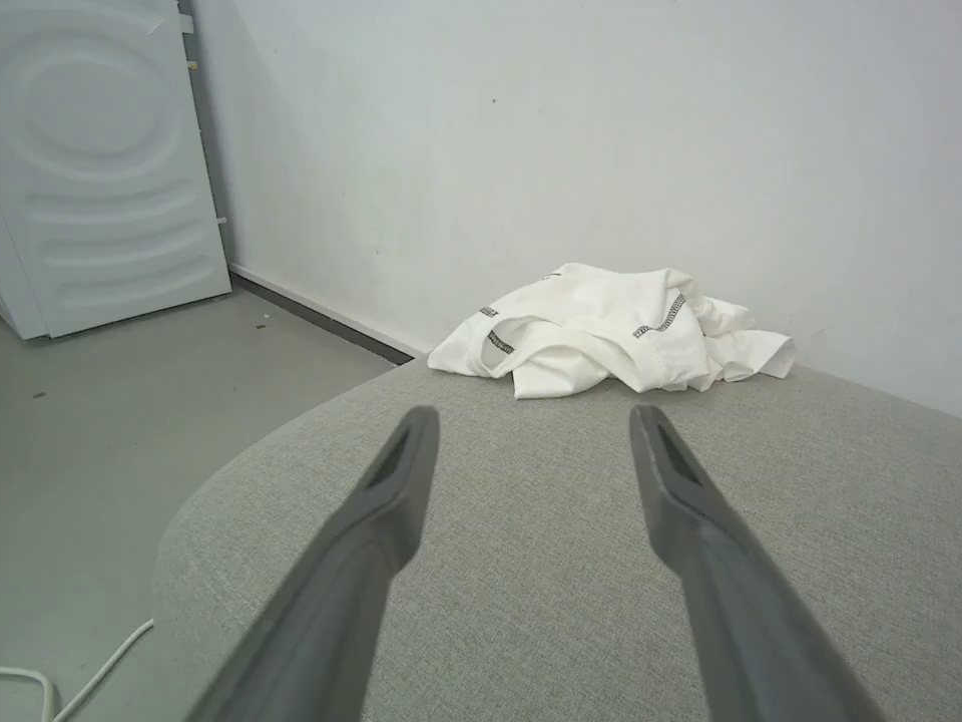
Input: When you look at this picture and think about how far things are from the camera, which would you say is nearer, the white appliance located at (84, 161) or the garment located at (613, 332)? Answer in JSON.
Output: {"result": "garment"}
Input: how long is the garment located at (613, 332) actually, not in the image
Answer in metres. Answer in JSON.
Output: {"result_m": 0.293}
